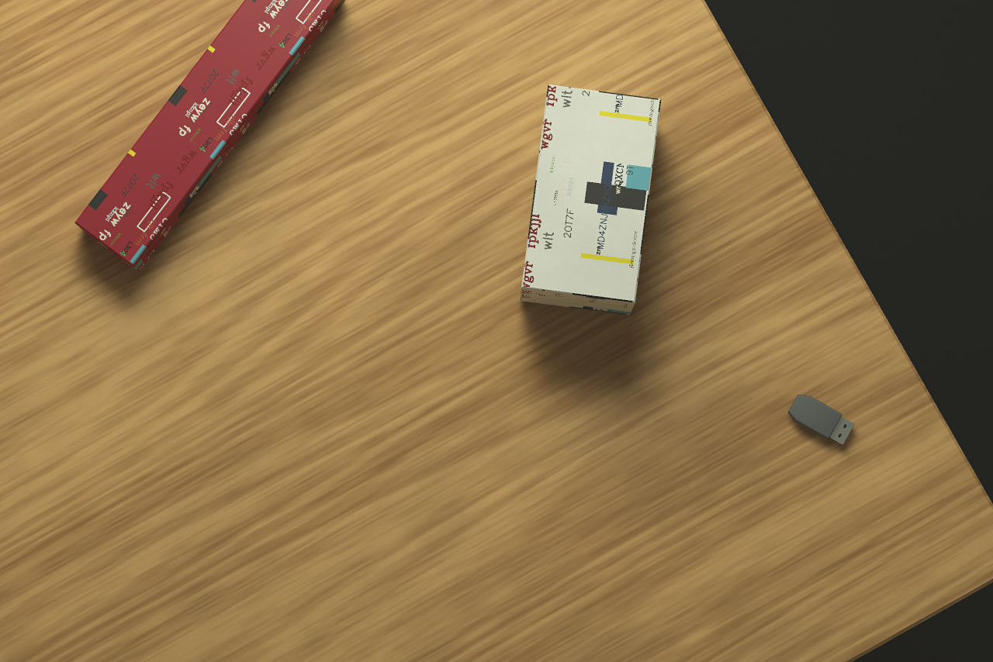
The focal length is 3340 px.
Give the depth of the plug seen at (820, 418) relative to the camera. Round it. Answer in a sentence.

The depth is 6 ft.

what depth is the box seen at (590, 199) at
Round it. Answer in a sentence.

The depth is 6 ft.

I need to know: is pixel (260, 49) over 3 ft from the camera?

Yes.

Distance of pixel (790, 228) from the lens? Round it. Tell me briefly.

6 ft.

